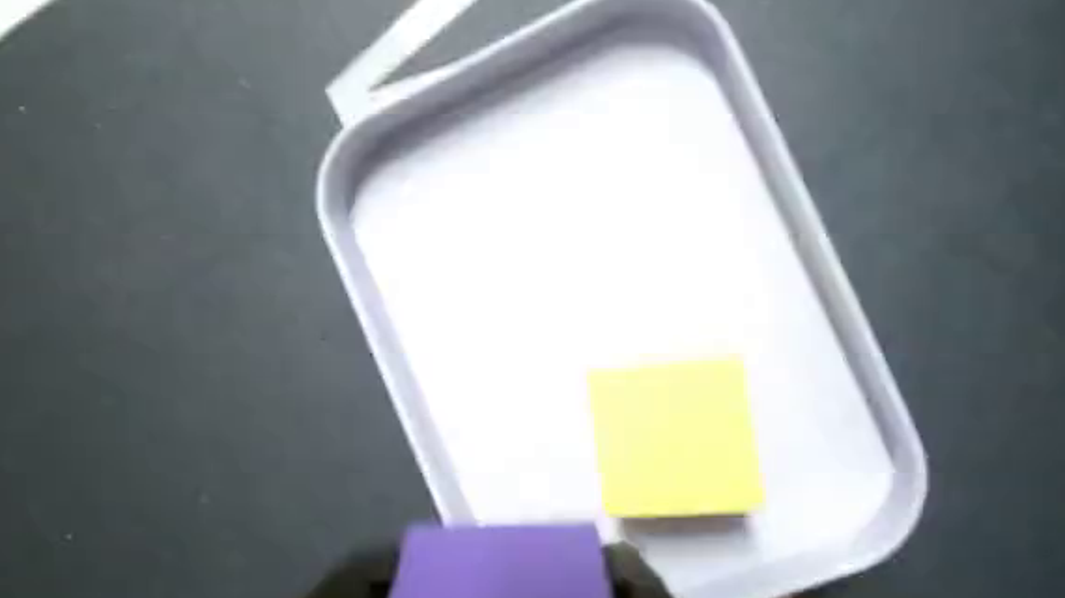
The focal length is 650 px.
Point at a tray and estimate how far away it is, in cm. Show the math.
Position in the image: (583, 200)
Edges: (405, 428), (825, 235)
Apparent size = √((825 − 405)² + (428 − 235)²) = 462 px
Real size ≈ 14.2 cm
Depth = focal length × real size ÷ apparent size = 650 × 14.2 ÷ 462 = 20.0 cm
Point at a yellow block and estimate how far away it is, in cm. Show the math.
Position in the image: (675, 443)
Edges: (668, 363), (684, 515)
Apparent size = √((684 − 668)² + (515 − 363)²) = 153 px
Real size ≈ 4.0 cm
Depth = focal length × real size ÷ apparent size = 650 × 4.0 ÷ 153 = 17.0 cm
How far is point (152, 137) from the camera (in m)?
0.240
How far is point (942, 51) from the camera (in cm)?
19.7
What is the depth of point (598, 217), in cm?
21.3
